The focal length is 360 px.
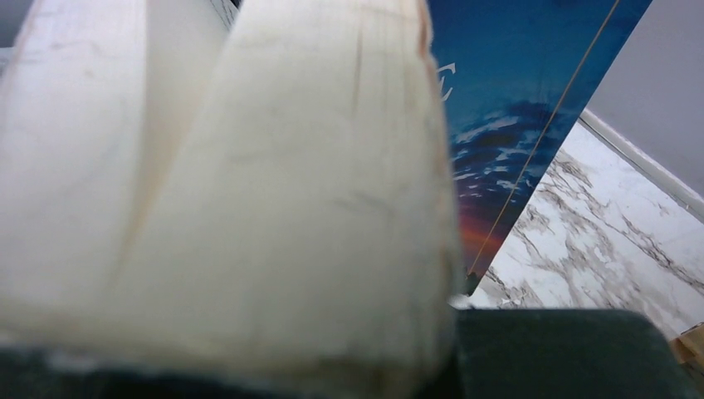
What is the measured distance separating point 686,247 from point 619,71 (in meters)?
0.226

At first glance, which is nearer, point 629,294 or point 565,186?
point 629,294

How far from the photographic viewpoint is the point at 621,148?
420 millimetres

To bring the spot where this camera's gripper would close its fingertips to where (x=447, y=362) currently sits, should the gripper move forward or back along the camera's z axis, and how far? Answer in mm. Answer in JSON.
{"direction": "back", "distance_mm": 112}

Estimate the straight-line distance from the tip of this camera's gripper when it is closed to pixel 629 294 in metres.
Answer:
0.270

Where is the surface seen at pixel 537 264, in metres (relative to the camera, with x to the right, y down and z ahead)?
(0.152, 0.052, 0.298)

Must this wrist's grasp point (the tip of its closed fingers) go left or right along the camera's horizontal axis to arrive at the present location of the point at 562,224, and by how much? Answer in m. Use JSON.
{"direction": "right", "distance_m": 0.198}

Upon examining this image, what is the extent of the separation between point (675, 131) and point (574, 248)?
0.208 meters

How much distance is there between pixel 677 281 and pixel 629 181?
0.121m

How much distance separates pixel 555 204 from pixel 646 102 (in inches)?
7.57

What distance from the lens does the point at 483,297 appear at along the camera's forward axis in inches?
10.81

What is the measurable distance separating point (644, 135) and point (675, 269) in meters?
0.186

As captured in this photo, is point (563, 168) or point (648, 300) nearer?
point (648, 300)

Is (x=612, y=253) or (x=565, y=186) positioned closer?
(x=612, y=253)

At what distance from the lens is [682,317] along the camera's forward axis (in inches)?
10.80

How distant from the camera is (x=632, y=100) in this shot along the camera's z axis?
16.59 inches

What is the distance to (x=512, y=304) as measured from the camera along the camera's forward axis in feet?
0.893

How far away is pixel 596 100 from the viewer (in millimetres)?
464

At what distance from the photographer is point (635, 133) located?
0.425 metres

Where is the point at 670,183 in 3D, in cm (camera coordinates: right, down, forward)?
(33.9, -2.0, 38.2)

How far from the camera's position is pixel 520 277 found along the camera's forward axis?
0.289 metres

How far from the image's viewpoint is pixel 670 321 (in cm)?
27.1

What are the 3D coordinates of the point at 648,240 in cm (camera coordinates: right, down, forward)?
(26.8, 3.5, 32.4)

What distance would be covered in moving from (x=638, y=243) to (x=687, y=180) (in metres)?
0.133

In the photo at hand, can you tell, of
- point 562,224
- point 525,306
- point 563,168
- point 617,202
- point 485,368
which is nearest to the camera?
point 485,368

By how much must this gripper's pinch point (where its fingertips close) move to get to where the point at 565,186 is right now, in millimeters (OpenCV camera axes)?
(222, -34, 216)

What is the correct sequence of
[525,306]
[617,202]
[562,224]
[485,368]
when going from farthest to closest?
1. [617,202]
2. [562,224]
3. [525,306]
4. [485,368]
